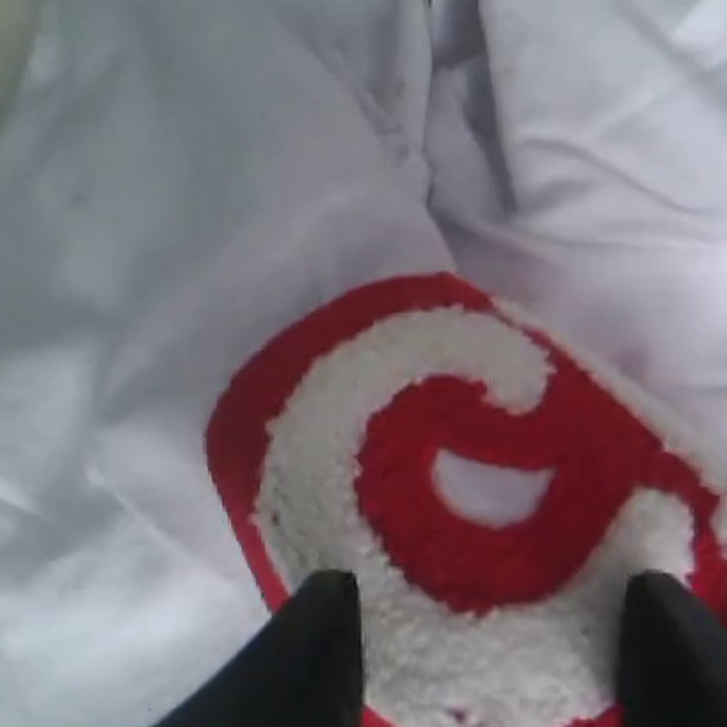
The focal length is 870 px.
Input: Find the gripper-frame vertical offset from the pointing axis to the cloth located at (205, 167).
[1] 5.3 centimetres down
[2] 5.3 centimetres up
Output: [2]
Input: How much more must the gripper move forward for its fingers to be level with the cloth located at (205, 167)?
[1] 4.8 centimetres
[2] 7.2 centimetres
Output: [2]
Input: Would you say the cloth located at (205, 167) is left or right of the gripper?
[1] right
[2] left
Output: [2]
